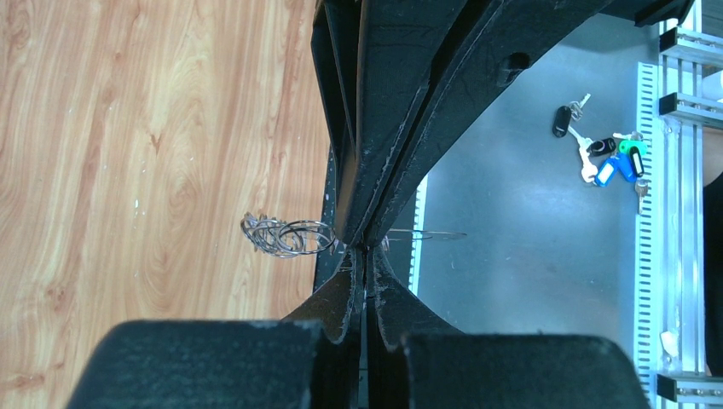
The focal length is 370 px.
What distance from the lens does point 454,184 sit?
0.50 meters

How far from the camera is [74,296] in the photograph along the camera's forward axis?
396mm

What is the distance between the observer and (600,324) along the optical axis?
1.710ft

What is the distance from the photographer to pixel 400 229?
1.549 feet

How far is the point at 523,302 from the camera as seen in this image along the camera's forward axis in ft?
1.64

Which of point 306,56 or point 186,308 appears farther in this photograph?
point 306,56

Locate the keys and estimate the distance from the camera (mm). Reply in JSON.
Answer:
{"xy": [611, 163], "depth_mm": 544}

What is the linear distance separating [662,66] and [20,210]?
0.91 metres

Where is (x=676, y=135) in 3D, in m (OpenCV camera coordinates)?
(0.493, -0.115, 0.582)

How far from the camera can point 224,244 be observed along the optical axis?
43.2cm

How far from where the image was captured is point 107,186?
1.355 ft

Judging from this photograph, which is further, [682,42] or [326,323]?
[682,42]

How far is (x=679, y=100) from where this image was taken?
554 millimetres

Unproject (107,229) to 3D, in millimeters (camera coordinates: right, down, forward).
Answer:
(-292, 24, 409)

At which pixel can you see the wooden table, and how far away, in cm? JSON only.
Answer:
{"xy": [128, 170], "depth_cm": 41.9}

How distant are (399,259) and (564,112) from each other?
0.33m

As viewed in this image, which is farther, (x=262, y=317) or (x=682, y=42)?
(x=682, y=42)

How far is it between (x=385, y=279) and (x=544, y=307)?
1.571 feet

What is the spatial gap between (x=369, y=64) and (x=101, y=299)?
1.488 feet

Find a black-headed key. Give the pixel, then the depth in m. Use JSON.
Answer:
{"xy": [561, 121], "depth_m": 0.533}

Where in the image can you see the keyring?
(292, 237)
